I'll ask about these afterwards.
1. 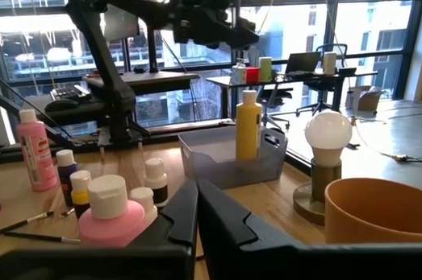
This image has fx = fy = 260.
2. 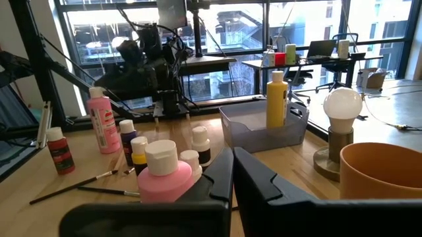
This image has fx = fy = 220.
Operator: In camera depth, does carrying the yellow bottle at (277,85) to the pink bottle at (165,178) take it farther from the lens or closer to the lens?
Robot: closer
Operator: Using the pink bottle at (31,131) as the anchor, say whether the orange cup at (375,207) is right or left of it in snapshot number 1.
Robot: right
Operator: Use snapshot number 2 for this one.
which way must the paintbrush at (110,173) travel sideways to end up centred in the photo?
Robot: right
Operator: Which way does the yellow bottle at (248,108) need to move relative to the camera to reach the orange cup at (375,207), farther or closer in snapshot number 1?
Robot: closer
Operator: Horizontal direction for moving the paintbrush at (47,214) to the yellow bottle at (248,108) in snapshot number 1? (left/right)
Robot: right
